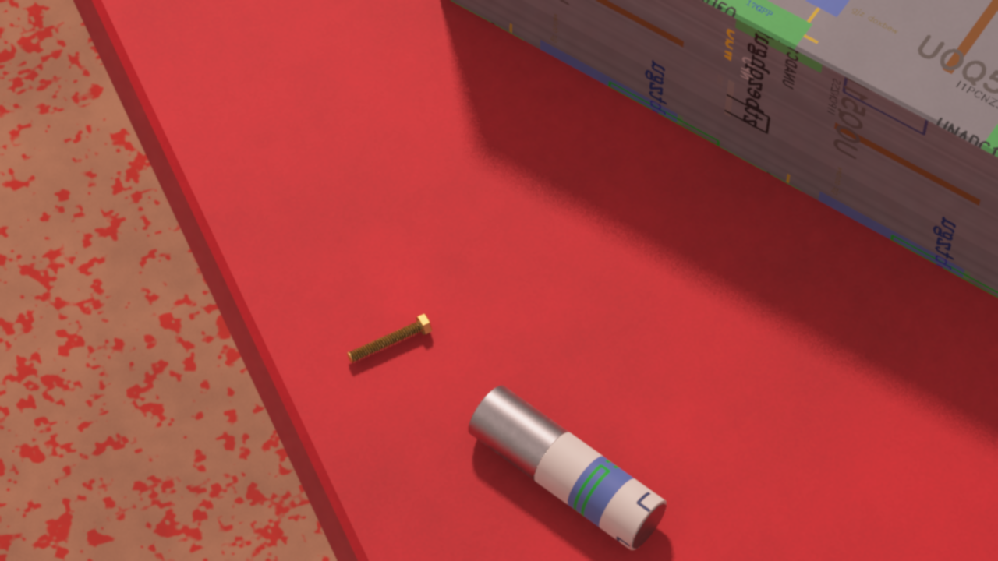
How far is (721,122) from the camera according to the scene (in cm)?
85.3

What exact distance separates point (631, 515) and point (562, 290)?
2.88 inches

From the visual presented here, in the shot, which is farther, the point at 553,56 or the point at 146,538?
the point at 146,538

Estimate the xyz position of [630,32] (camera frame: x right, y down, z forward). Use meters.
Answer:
(0.033, -0.062, 0.847)

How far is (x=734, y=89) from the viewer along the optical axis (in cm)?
83.9

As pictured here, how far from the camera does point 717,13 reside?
81.8 cm

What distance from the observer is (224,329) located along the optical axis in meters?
1.91

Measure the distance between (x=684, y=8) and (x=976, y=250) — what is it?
9.3 cm

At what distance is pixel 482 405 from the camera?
0.81m

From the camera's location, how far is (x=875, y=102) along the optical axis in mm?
807

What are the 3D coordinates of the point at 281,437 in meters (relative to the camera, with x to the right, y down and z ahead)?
(-0.054, 0.039, 0.844)

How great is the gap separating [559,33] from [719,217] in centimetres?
6.4

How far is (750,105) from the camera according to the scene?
84.0cm

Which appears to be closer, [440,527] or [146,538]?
[440,527]

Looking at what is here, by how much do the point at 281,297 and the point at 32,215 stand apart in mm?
1132

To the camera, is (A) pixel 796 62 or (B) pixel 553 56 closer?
(A) pixel 796 62

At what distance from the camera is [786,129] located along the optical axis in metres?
0.84

